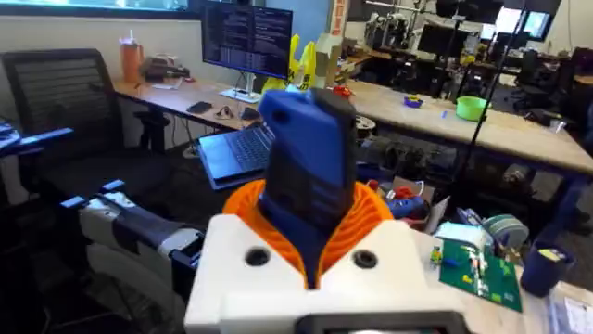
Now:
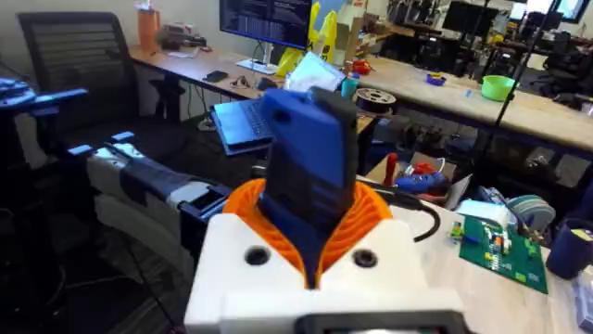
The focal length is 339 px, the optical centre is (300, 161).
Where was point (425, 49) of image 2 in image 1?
[402, 73]
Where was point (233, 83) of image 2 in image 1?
[217, 114]
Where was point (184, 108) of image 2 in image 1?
[169, 137]
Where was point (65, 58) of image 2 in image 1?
[48, 95]
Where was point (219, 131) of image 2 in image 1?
[204, 165]
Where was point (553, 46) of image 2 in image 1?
[523, 64]
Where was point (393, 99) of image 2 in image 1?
[372, 124]
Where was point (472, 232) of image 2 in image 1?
[450, 256]
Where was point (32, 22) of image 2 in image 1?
[16, 62]
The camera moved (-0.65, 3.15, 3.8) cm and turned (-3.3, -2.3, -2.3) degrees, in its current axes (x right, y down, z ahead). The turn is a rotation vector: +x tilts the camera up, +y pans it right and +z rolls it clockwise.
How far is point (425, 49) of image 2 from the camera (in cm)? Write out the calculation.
Match in image 1: (402, 73)
Lens distortion: small
Corrected for the turn = (402, 73) rotated by (3.3, 2.3, 2.3) degrees = (423, 55)
Disparity in y = 55 - 49 = 6 px, too small to triangulate
Estimated depth ≈ 271.6 cm
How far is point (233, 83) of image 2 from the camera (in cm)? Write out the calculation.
Match in image 1: (217, 114)
Lens distortion: small
Corrected for the turn = (217, 114) rotated by (3.3, 2.3, 2.3) degrees = (233, 91)
Disparity in y = 91 - 83 = 8 px, too small to triangulate
Estimated depth ≈ 173.9 cm
